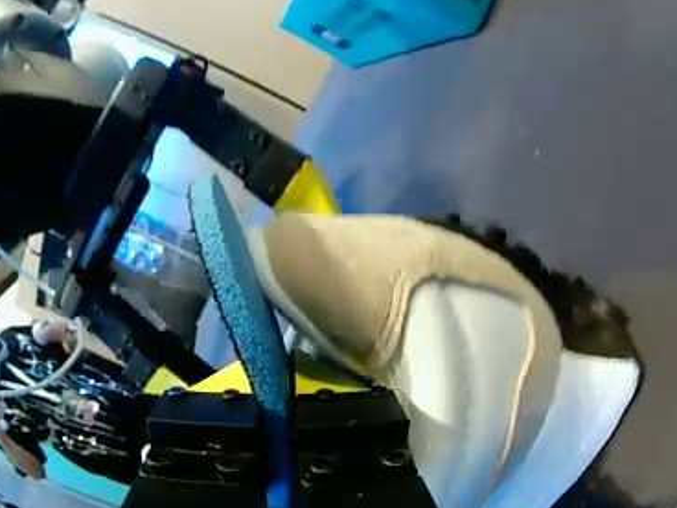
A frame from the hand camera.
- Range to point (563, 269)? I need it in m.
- 0.141 m.
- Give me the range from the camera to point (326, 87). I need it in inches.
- 27.8 in.
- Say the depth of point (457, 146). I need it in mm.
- 246 mm.
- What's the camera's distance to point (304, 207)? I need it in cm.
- 12.7 cm.
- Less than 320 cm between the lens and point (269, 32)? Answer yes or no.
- Yes.
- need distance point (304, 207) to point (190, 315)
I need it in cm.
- 229.6 cm.
